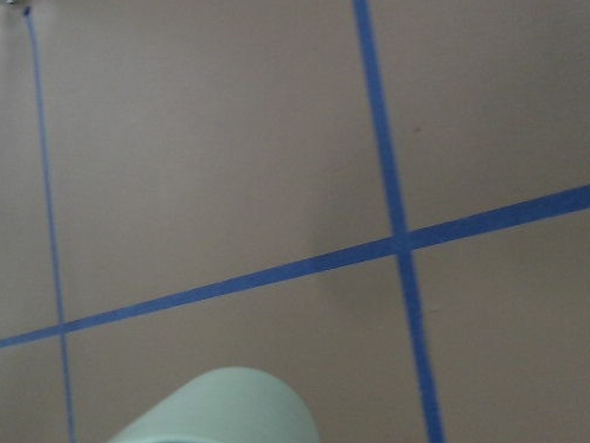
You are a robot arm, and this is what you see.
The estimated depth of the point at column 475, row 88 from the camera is 282 mm.
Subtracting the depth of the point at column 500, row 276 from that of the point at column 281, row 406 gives -125 mm.
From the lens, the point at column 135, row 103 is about 483 mm away.
